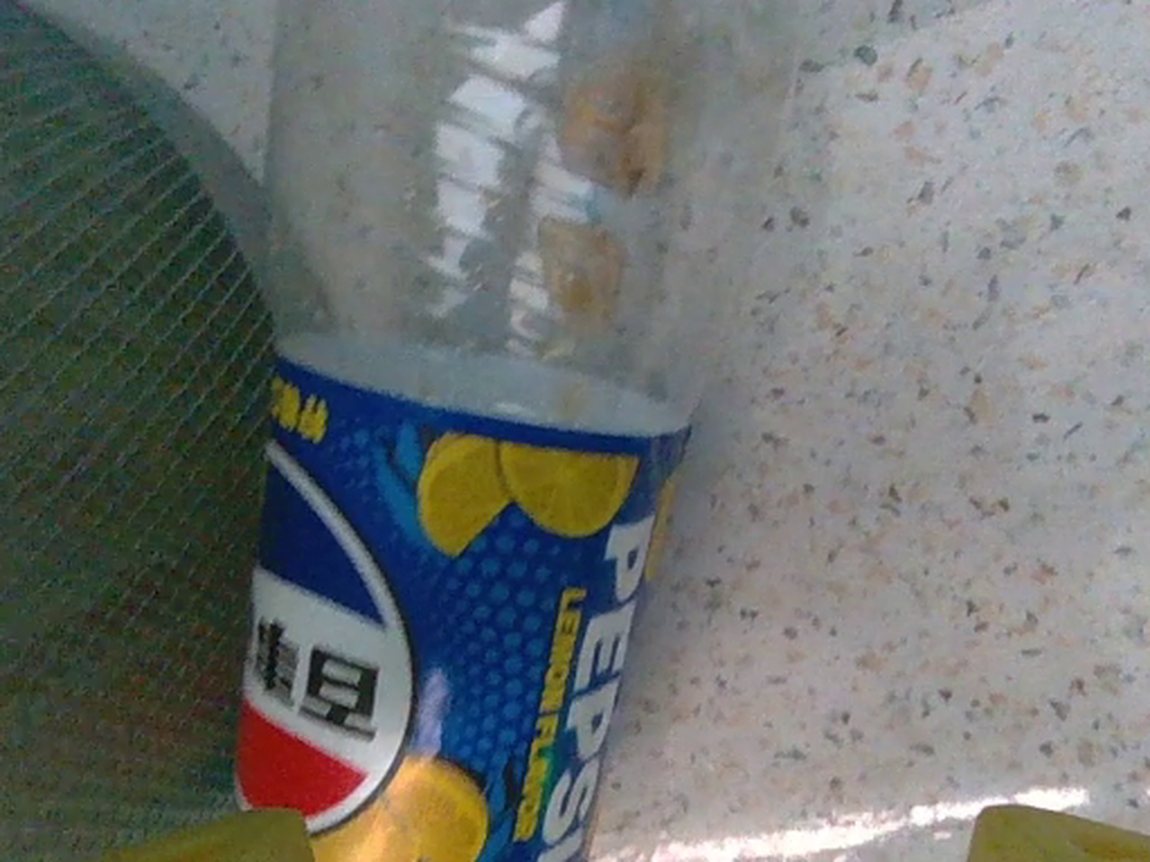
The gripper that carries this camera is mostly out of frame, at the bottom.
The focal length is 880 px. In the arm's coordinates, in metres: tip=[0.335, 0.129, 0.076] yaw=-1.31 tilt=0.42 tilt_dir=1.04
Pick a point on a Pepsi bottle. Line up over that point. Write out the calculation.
Pepsi bottle: pixel (464, 651)
Where the gripper would land: (746, 660)
Gap right in the picture ≈ -0.024 m
Gap up in the picture ≈ 0.017 m
Picture right, in the arm's axes = (cos(yaw), sin(yaw)) = (cos(-1.31), sin(-1.31)) = (0.258, -0.966)
Picture up, in the arm's axes = (-sin(yaw), cos(yaw)) = (0.966, 0.258)
Move = gap right × picture right + gap up × picture up = -0.024 × (0.258, -0.966) + 0.017 × (0.966, 0.258) = (0.010, 0.028) m
New position = tip + move = (0.335, 0.129) + (0.010, 0.028) = (0.345, 0.157) m
Distance to move = √(0.010² + 0.028²) = 0.030 m
Already lined up (within 0.02 m)? 0.030 ≥ 0.02, so no
